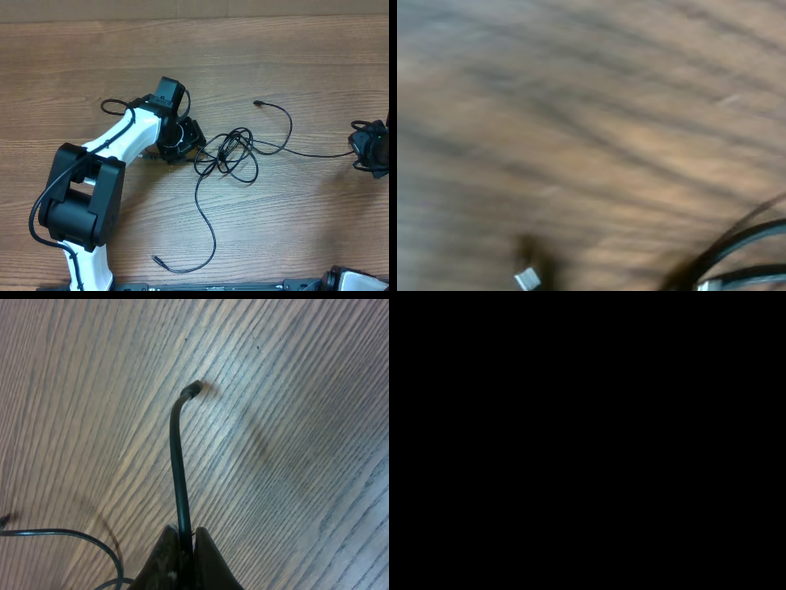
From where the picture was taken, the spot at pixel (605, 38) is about 9 cm away.
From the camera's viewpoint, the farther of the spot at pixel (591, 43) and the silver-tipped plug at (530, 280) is the silver-tipped plug at (530, 280).
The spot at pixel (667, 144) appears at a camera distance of 11 cm.
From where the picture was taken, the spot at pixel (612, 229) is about 12 cm away.
